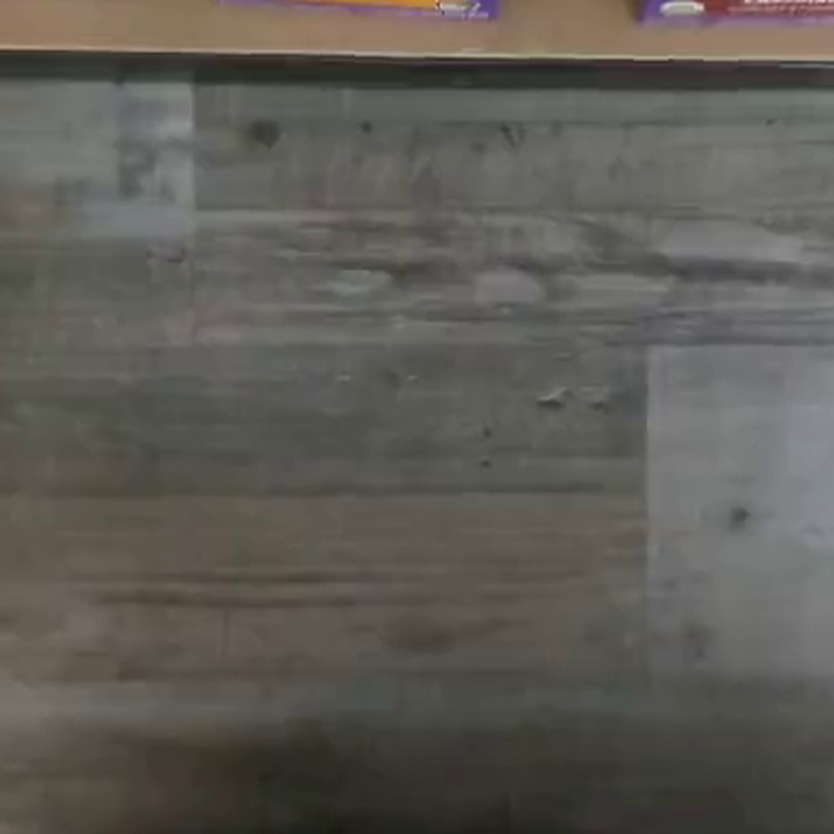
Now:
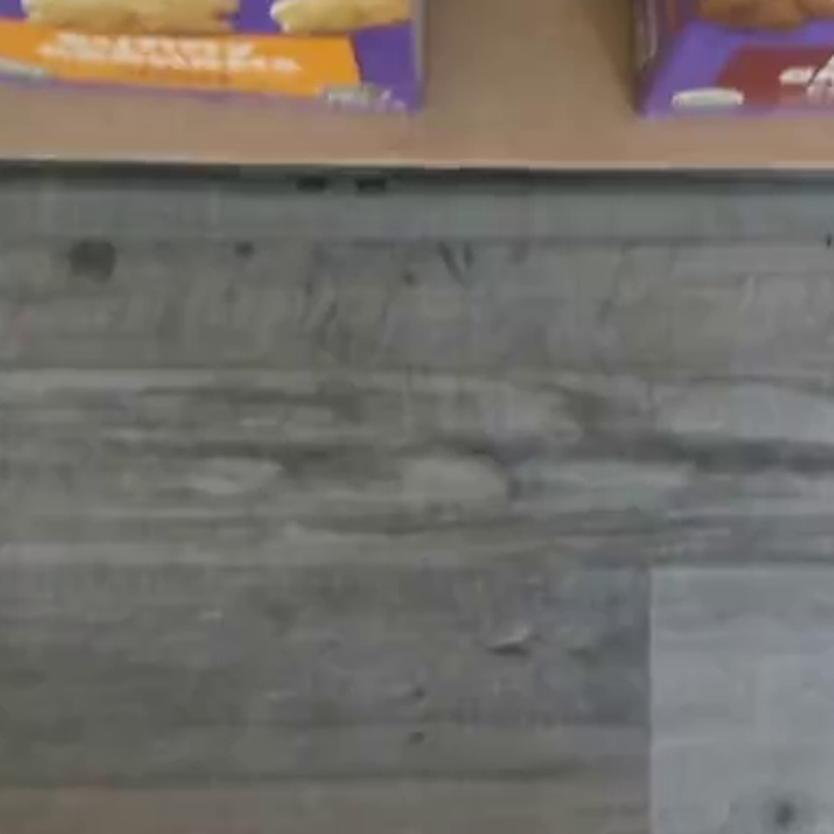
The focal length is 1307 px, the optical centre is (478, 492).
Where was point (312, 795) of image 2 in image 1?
[413, 505]
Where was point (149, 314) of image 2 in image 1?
[302, 170]
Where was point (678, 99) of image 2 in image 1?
[663, 7]
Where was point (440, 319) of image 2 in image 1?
[502, 174]
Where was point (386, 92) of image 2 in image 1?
[477, 4]
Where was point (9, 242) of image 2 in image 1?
[207, 122]
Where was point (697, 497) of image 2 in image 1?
[679, 298]
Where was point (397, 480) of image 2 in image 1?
[471, 286]
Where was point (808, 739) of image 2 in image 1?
[756, 466]
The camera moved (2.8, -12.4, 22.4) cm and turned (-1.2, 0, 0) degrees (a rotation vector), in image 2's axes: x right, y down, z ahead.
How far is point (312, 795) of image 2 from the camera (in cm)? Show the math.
Match in image 1: (413, 505)
Lens distortion: small
With the camera's turn undone = (413, 505) rotated by (1.2, 0, 0) degrees = (413, 478)
Disparity in y = 478 - 795 = -317 px
Pixels from centre = 478 - 492 = -14 px
Depth = (focal length * move down - pixels from centre * move ahead) / disparity = (1307 * (-12.4) - (-14) * 22.4) / (-317) = (-16206.8 - (-313.6)) / (-317) = -15893.2 / (-317) = 50.1 cm
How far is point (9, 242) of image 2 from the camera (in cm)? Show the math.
Match in image 1: (207, 122)
Lens distortion: small
With the camera's turn undone = (207, 122) rotated by (1.2, 0, 0) degrees = (205, 92)
Disparity in x = 205 - 9 = 196 px
Pixels from centre = 205 - 478 = -273 px
Depth = (focal length * move right - pixels from centre * move ahead) / disparity = (1307 * 2.8 - (-273) * 22.4) / 196 = (3659.6 - (-6115.2)) / 196 = 9774.8 / 196 = 49.9 cm
